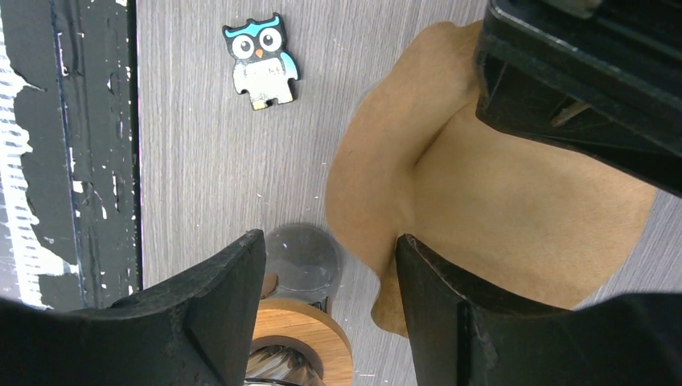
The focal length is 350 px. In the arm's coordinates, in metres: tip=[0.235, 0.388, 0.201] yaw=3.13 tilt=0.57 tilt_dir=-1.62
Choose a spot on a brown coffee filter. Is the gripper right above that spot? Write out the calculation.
Brown coffee filter: pixel (522, 237)
Going straight down, the gripper lands at: (327, 156)
Offset right in the picture ≈ 0.079 m
Offset up in the picture ≈ 0.004 m
Picture right, in the arm's axes = (cos(yaw), sin(yaw)) = (cos(3.13), sin(3.13)) = (-1.000, 0.012)
Picture up, in the arm's axes = (-sin(yaw), cos(yaw)) = (-0.012, -1.000)
Move = offset right · picture right + offset up · picture up = 0.079 · (-1.000, 0.012) + 0.004 · (-0.012, -1.000) = (-0.079, -0.003) m
Target = tip + move = (0.235, 0.388) + (-0.079, -0.003) = (0.156, 0.385) m
Distance to move = √((-0.079)² + (-0.003)²) = 0.079 m
Lined up (within 0.02 m)? 0.079 ≥ 0.02, so no
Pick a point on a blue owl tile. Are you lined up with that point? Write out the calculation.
Blue owl tile: pixel (266, 68)
Going straight down, the gripper lands at: (327, 156)
Offset right in the picture ≈ -0.050 m
Offset up in the picture ≈ 0.076 m
Picture right, in the arm's axes = (cos(yaw), sin(yaw)) = (cos(3.13), sin(3.13)) = (-1.000, 0.012)
Picture up, in the arm's axes = (-sin(yaw), cos(yaw)) = (-0.012, -1.000)
Move = offset right · picture right + offset up · picture up = -0.050 · (-1.000, 0.012) + 0.076 · (-0.012, -1.000) = (0.049, -0.077) m
Target = tip + move = (0.235, 0.388) + (0.049, -0.077) = (0.284, 0.311) m
Distance to move = √(0.049² + (-0.077)²) = 0.091 m
Lined up (within 0.02 m)? 0.091 ≥ 0.02, so no
